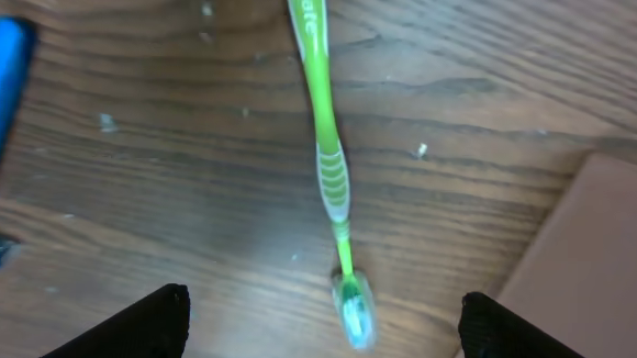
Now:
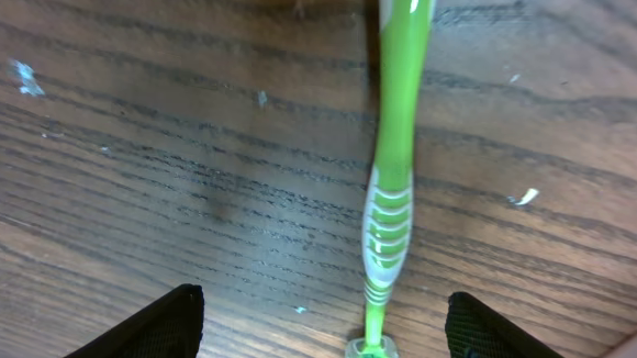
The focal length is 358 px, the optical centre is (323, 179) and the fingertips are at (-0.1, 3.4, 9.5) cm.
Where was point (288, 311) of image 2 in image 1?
[286, 260]
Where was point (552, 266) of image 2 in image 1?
[455, 196]
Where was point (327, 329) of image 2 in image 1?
[316, 272]
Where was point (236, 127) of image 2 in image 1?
[231, 133]
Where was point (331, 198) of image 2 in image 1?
[298, 170]
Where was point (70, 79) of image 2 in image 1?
[133, 119]
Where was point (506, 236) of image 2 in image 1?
[417, 179]
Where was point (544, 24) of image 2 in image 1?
[396, 45]
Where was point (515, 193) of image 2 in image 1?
[413, 148]
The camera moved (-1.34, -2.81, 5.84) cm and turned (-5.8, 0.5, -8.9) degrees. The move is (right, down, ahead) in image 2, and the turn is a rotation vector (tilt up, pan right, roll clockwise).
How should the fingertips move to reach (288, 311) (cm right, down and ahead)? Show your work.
Match in image 1: (286, 260)
Lens distortion: small
Without the rotation = (286, 260) rotated by (5.8, -0.5, 8.9) degrees = (274, 216)
Disparity in y = 216 - 311 = -95 px
Pixels from centre = 216 - 179 = 37 px
Depth = (focal length * move down - pixels from centre * move ahead) / disparity = (358 * (-2.81) - 37 * 5.84) / (-95) = (-1005.98 - 216.08) / (-95) = -1222.06 / (-95) = 12.9 cm
Right of the camera = (x - centre x) * depth / focal length = (288 - 323) * 12.9 / 358 = -1.3 cm
Down from the camera = (y - centre y) * depth / focal length = (311 - 179) * 12.9 / 358 = 4.8 cm
Offset = (right, down, depth) - fingertips = (-1.3, 4.8, 12.9) - (-0.1, 3.4, 9.5) = (-1.2, 1.4, 3.4) cm
Between the fingers? no
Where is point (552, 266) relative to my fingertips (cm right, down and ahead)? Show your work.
Match in image 1: (455, 196)
Lens distortion: small
Without the rotation = (455, 196) rotated by (5.8, -0.5, 8.9) degrees = (450, 180)
Disparity in x = 450 - 552 = -102 px
Pixels from centre = 450 - 323 = 127 px
Depth = (focal length * move right - pixels from centre * move ahead) / disparity = (358 * (-1.34) - 127 * 5.84) / (-102) = (-479.72 - 741.68) / (-102) = -1221.4 / (-102) = 12.0 cm
Right of the camera = (x - centre x) * depth / focal length = (552 - 323) * 12.0 / 358 = 7.7 cm
Down from the camera = (y - centre y) * depth / focal length = (266 - 179) * 12.0 / 358 = 2.9 cm
Offset = (right, down, depth) - fingertips = (7.7, 2.9, 12.0) - (-0.1, 3.4, 9.5) = (7.8, -0.5, 2.5) cm
Between the fingers? no
